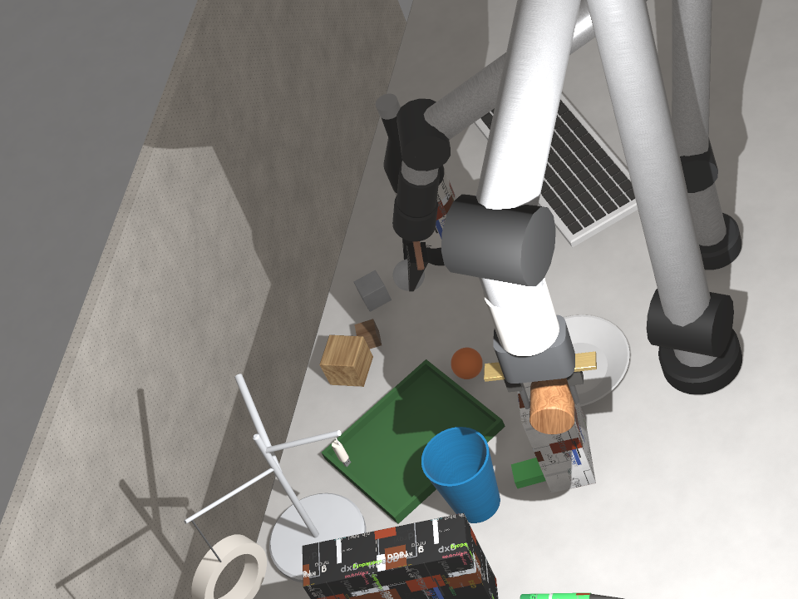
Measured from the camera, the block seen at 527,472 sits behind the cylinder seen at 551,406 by 0.41 m.
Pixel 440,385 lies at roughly 2.63 m from the camera.
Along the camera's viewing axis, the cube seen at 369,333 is 2.69 m out.
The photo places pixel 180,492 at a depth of 2.97 m.
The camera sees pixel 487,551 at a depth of 2.46 m.
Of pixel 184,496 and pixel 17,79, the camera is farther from pixel 17,79.
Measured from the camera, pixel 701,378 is 2.48 m away.
